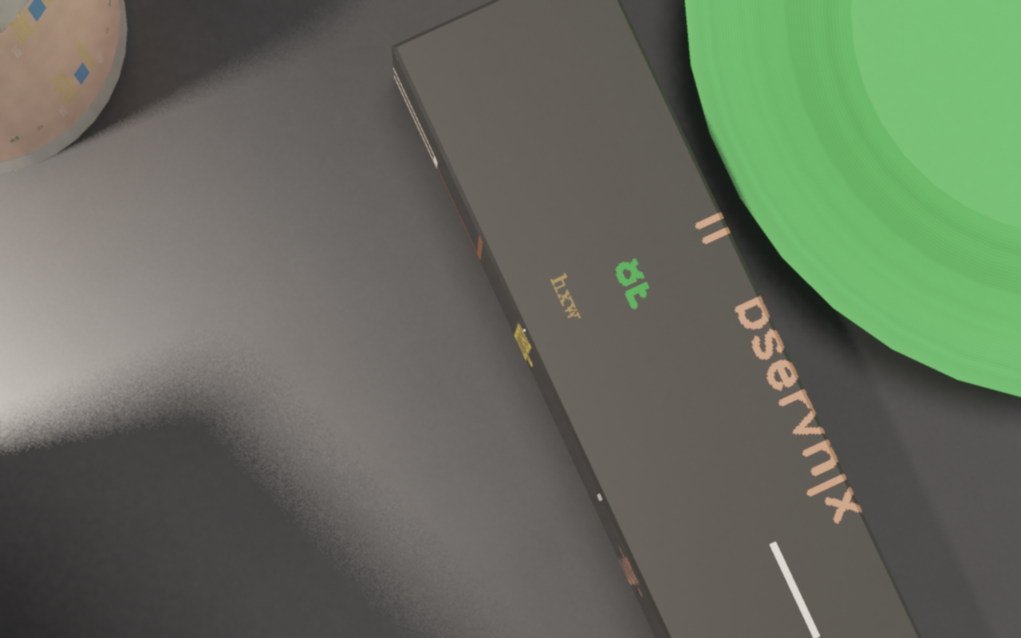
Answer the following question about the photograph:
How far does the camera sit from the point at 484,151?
60.1 cm

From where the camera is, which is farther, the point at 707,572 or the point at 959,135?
the point at 959,135

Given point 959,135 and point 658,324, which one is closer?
point 658,324

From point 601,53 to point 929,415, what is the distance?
4.24 inches

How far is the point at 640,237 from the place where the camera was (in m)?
0.600

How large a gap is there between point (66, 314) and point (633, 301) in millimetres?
124

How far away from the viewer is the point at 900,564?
633mm

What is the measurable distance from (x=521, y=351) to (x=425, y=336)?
0.021m

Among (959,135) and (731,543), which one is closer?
(731,543)

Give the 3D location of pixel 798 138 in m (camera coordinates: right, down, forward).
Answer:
(0.061, -0.038, 0.627)

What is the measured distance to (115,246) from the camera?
2.083ft

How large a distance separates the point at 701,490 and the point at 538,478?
0.049m

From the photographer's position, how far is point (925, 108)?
2.092 feet

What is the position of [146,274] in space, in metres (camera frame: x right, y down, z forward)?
(-0.077, -0.009, 0.634)

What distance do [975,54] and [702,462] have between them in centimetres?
11.3

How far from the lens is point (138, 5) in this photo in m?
0.640

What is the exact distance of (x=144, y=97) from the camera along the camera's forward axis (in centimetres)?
63.8

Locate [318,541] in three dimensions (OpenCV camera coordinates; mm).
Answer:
(-41, 47, 630)

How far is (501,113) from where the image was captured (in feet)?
1.974

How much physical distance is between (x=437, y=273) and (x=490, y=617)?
0.243ft

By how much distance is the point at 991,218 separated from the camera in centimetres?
63.6
